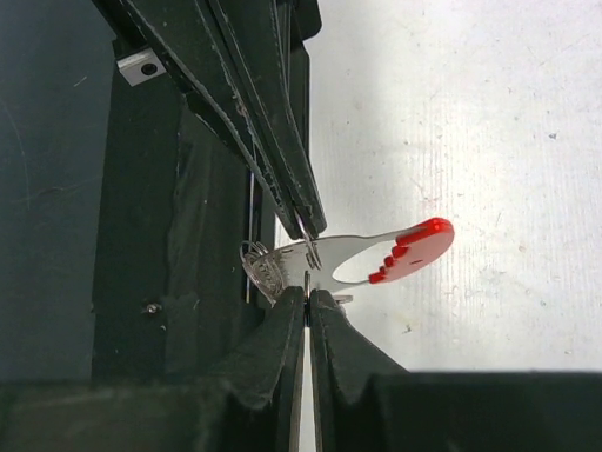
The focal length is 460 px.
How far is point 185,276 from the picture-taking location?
0.387 metres

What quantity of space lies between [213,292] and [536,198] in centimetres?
26.6

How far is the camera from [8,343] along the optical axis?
1.325ft

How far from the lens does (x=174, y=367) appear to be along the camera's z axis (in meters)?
0.373

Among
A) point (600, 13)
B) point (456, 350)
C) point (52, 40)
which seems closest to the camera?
point (456, 350)

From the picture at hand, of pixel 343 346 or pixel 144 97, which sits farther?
pixel 144 97

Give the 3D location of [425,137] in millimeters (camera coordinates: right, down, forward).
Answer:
(101, -72, 376)

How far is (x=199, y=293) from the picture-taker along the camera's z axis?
38.2cm

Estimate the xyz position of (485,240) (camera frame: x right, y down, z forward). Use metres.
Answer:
(0.142, 0.011, 0.352)

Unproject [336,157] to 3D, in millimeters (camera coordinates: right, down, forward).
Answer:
(30, -57, 385)

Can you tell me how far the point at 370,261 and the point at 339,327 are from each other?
0.852ft

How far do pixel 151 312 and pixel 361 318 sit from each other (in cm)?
17.4

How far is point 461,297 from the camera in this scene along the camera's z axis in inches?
13.63

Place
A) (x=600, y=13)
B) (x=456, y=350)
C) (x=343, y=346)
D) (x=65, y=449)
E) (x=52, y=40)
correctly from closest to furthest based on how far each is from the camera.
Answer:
(x=65, y=449) < (x=343, y=346) < (x=456, y=350) < (x=600, y=13) < (x=52, y=40)

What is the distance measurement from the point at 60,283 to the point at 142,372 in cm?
11.0

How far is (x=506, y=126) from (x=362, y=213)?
13.4cm

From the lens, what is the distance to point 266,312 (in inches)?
14.78

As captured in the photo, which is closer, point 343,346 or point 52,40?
point 343,346

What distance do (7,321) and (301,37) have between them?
0.378 meters

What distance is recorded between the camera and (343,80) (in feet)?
1.305

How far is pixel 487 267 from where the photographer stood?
0.347 m

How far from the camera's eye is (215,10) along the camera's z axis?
123mm

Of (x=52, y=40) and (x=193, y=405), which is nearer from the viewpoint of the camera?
(x=193, y=405)
